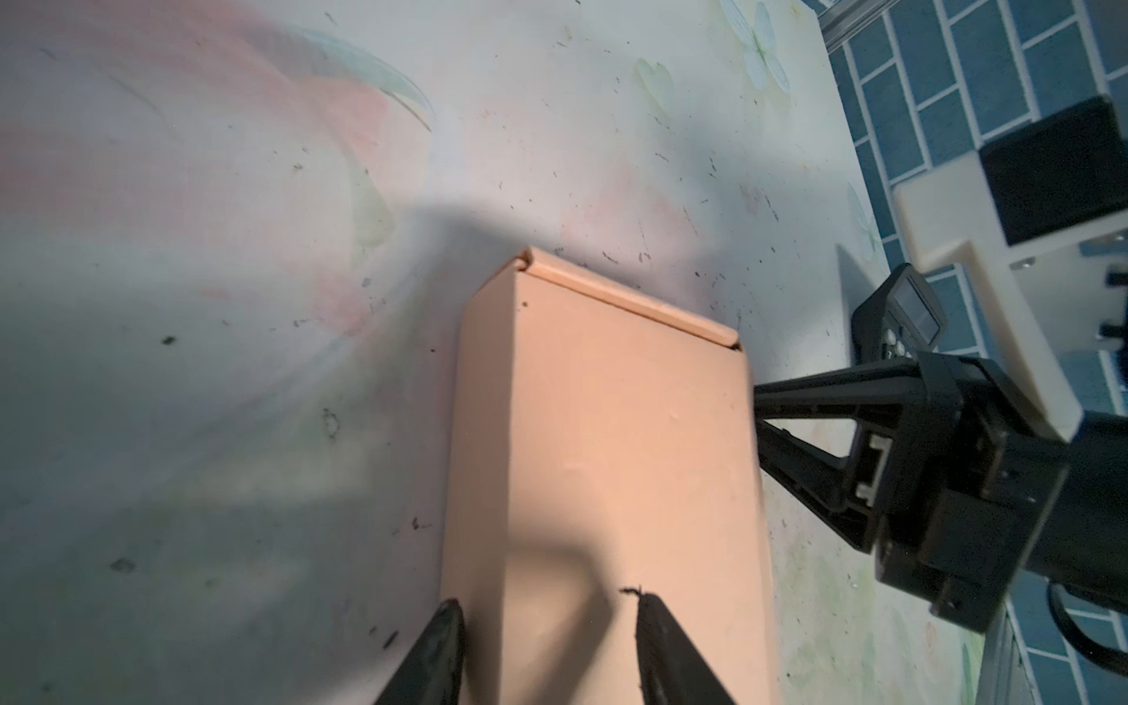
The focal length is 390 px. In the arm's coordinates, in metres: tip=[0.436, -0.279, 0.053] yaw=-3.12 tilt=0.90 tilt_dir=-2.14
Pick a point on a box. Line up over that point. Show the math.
Box: at (604, 457)
Spot straight below the gripper: (545, 614)
Offset right in the image ≈ 0.016 m
Offset up in the image ≈ 0.035 m
Image right, in the arm's axes = (cos(yaw), sin(yaw)) = (cos(-3.12), sin(-3.12)) = (-1.000, -0.022)
Image up, in the arm's axes = (-sin(yaw), cos(yaw)) = (0.022, -1.000)
Move = offset right × image right + offset up × image up = 0.016 × (-1.000, -0.022) + 0.035 × (0.022, -1.000) = (-0.015, -0.035) m
Goal = tip + move = (0.436, -0.279) + (-0.015, -0.035) = (0.421, -0.314) m
Length of the move = √((-0.015)² + (-0.035)²) = 0.038 m
Already lined up (within 0.02 m)? 0.038 ≥ 0.02, so no
